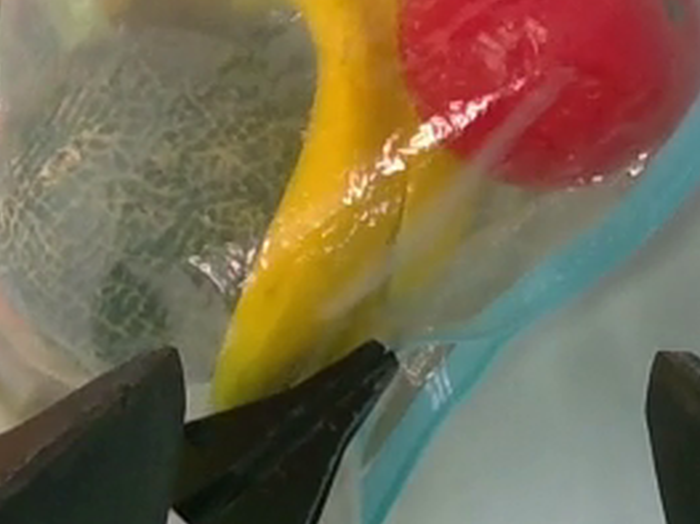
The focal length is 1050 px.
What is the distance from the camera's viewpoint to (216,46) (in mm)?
303

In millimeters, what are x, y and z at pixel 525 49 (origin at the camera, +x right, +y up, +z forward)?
(44, 53, 254)

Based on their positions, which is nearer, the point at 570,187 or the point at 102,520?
the point at 102,520

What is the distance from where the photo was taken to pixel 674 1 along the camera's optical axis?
26.0 centimetres

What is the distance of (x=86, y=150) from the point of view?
0.310 meters

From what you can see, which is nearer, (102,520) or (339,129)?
(102,520)

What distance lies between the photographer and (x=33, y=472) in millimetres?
89

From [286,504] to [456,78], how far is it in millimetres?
112

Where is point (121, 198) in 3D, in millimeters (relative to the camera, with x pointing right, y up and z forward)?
(-64, 20, 307)

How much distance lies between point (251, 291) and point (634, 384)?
0.119 meters

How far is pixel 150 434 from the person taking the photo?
0.405 ft

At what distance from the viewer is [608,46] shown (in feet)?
0.821

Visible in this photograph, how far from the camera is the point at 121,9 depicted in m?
0.317

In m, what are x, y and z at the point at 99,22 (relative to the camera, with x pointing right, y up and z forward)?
(-0.073, 0.073, 0.319)

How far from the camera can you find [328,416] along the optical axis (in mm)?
278

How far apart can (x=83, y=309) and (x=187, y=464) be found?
0.088 m

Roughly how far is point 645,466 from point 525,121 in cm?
11.8

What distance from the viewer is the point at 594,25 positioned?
250mm

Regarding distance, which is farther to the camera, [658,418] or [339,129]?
[339,129]

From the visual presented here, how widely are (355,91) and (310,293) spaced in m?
0.055

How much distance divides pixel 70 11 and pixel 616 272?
0.184 m
